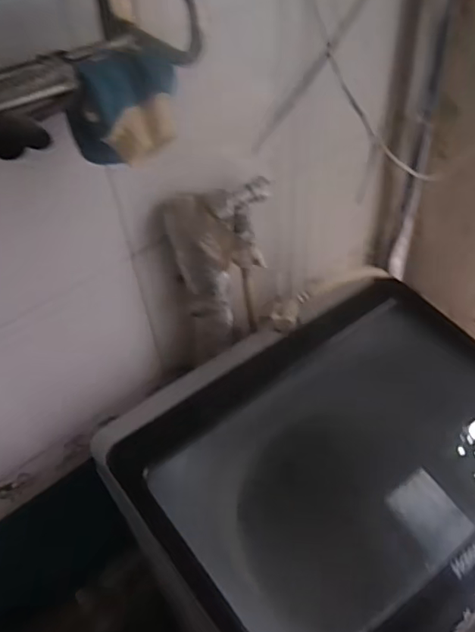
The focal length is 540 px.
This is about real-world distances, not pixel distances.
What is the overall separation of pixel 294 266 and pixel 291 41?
1.251 ft

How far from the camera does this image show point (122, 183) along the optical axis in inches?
26.92

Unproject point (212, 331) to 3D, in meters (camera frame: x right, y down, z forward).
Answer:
(-0.036, 0.028, 0.856)

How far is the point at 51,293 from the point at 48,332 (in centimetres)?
5.9

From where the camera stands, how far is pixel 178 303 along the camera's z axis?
847 mm

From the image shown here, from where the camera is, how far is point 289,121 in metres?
0.780

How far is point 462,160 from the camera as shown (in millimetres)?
1004

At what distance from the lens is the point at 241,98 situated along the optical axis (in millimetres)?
730

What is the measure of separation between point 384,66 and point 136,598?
128.5 centimetres

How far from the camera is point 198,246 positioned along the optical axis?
73.7 centimetres

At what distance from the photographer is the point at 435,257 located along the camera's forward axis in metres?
1.231

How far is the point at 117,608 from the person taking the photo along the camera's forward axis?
1.294 meters

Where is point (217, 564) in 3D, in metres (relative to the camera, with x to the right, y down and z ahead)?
(-0.024, 0.315, 0.667)

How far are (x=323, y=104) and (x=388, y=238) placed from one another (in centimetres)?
42.8

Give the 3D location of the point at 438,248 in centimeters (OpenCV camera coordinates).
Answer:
(46.1, -14.9, 121.2)

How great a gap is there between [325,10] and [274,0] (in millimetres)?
74

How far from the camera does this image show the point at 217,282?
30.88 inches

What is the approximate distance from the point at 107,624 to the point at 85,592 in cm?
27.2
